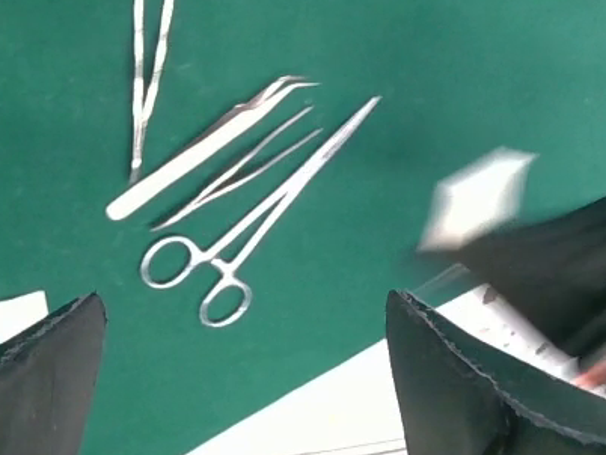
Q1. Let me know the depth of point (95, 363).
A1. Roughly 0.137 metres.

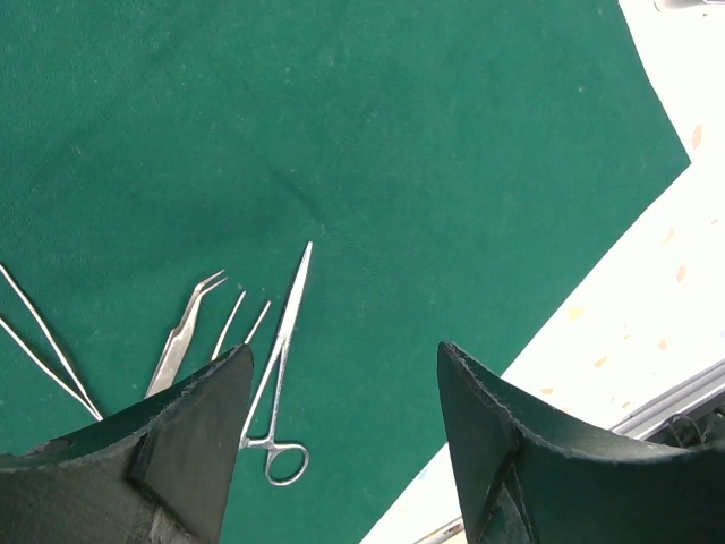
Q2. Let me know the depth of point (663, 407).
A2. Roughly 0.452 metres.

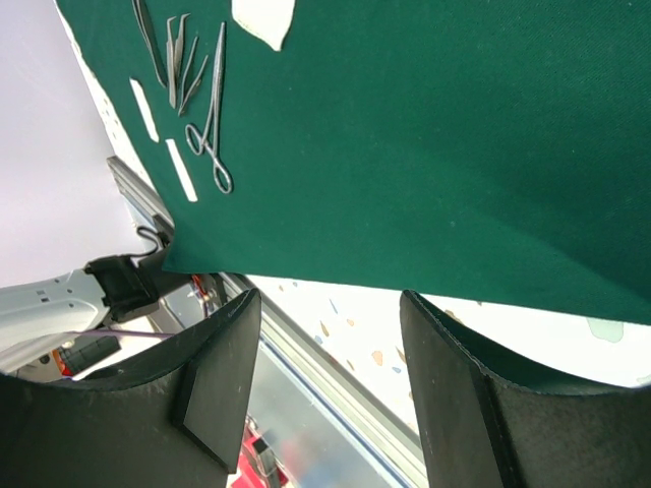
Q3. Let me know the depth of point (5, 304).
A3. Roughly 0.411 metres.

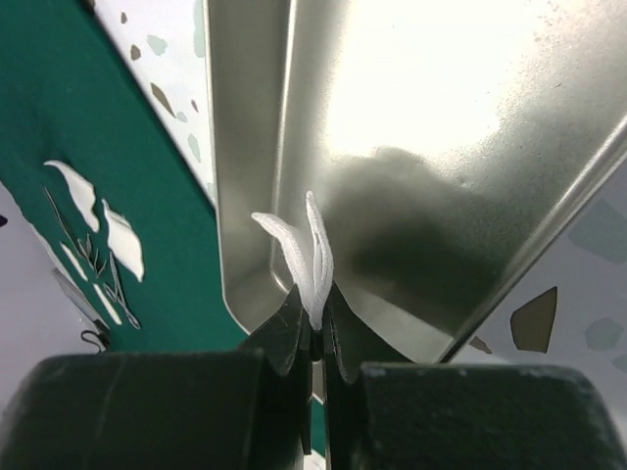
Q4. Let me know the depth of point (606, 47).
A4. Roughly 0.068 metres.

